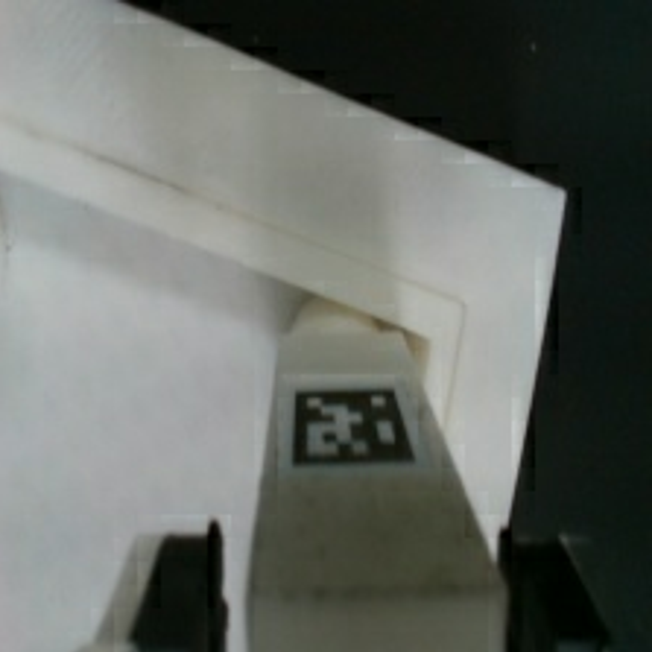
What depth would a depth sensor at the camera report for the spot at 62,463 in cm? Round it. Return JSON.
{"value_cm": 14}
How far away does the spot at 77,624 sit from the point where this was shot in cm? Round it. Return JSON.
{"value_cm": 15}
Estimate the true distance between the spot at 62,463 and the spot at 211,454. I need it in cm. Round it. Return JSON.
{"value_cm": 5}
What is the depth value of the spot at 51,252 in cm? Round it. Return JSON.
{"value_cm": 14}
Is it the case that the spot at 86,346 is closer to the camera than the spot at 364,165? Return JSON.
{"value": false}
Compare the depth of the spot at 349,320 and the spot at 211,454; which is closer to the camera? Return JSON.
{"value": "spot at 349,320"}
